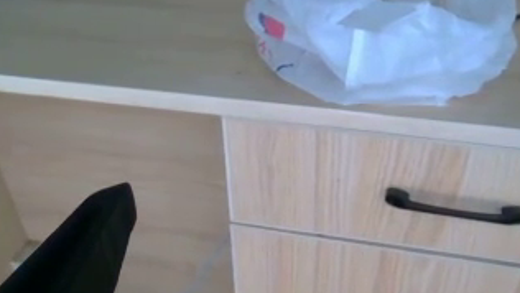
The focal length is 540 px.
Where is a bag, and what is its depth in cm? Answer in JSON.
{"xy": [400, 41], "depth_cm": 36.4}
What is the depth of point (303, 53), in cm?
41.7
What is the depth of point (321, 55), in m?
0.39
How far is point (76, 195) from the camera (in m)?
1.13
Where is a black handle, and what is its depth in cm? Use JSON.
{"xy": [510, 214], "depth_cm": 45.1}
